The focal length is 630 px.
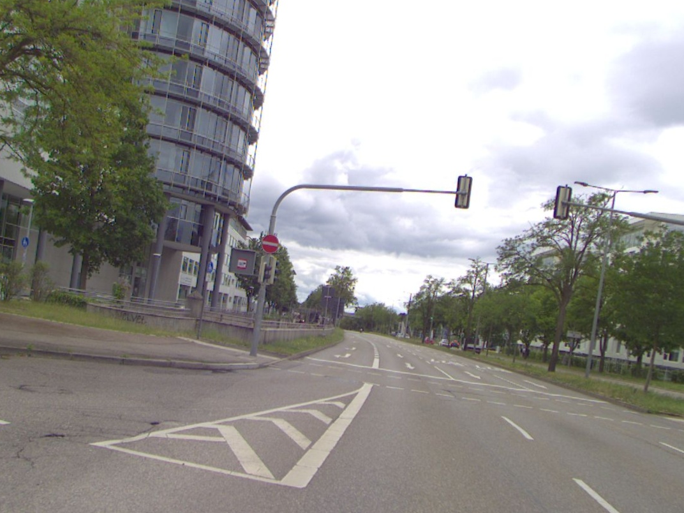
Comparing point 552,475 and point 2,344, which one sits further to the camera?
point 2,344

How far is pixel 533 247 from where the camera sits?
141ft

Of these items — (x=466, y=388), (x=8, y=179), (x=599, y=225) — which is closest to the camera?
(x=466, y=388)

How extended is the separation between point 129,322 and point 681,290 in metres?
20.9

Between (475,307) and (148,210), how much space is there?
125ft

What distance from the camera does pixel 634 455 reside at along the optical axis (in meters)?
10.4

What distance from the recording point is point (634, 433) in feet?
45.4

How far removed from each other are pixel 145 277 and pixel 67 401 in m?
54.7

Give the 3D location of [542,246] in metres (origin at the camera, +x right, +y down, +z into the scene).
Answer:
(13.00, -0.50, 42.61)

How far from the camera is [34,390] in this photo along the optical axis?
8.10m

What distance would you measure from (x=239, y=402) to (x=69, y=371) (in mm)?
3209

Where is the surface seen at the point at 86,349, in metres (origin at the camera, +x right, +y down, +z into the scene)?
(-5.51, 1.92, 13.05)

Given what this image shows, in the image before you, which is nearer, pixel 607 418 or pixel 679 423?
pixel 607 418

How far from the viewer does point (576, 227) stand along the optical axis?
37445 millimetres

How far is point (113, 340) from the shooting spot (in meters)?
15.9

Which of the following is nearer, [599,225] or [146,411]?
[146,411]

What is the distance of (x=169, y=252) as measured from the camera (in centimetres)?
6487

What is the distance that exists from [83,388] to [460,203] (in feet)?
45.9

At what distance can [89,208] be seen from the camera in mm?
29505

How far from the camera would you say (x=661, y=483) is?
26.8ft

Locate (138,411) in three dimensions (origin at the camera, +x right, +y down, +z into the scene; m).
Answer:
(-2.67, 1.94, 7.93)

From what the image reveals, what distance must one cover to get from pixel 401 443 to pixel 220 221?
175ft

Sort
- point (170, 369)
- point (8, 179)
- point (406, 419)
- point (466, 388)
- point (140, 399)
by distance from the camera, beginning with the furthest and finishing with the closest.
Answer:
point (8, 179) → point (466, 388) → point (170, 369) → point (406, 419) → point (140, 399)
